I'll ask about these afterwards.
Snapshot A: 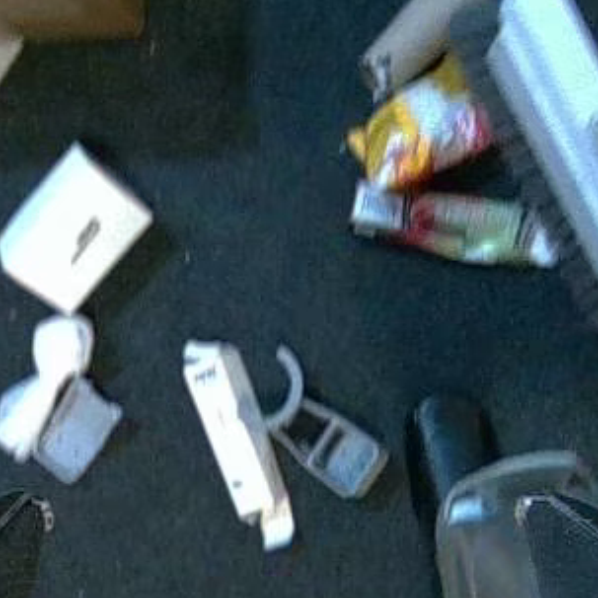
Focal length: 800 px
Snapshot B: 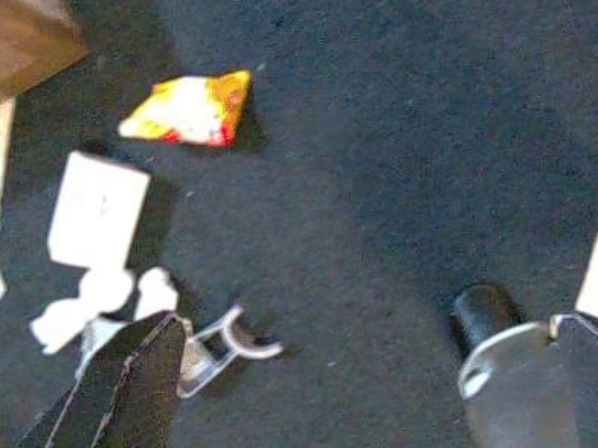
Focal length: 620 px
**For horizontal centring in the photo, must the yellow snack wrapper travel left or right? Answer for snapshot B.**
Right

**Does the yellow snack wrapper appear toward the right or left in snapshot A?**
Right

